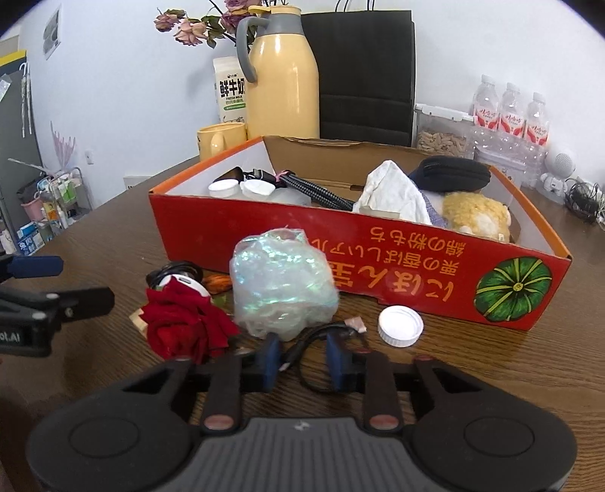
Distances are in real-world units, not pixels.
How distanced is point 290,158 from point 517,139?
0.481m

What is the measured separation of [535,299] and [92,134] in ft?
5.670

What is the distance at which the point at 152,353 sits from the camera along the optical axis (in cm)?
16.6

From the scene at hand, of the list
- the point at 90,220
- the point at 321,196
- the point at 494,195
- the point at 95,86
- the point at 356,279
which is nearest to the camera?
the point at 356,279

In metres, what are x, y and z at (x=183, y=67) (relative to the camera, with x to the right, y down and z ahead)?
(-0.388, -0.672, 0.675)

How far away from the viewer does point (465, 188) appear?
0.218 meters

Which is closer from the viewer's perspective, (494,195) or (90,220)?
(494,195)

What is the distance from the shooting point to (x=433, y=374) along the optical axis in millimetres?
76

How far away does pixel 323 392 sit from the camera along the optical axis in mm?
145

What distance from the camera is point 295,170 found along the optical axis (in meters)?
0.386

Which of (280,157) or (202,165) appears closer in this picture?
(202,165)

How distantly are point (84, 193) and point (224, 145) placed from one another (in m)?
1.564

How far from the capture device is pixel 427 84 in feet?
1.561

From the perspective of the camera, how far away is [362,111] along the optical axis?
1.596 feet

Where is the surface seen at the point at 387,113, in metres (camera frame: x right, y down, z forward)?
(0.166, -0.312, 0.467)

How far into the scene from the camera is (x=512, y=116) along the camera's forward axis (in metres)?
0.391

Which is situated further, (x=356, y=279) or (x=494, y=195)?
(x=494, y=195)

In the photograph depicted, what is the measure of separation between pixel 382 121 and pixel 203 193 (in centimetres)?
40.0

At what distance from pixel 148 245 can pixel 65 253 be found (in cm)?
15.2

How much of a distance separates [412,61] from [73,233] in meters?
0.651

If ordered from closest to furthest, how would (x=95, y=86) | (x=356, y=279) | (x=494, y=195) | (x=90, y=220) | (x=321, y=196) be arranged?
(x=356, y=279) → (x=321, y=196) → (x=494, y=195) → (x=90, y=220) → (x=95, y=86)

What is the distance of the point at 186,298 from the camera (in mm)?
144

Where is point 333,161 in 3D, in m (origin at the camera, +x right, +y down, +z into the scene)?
(0.042, -0.154, 0.362)
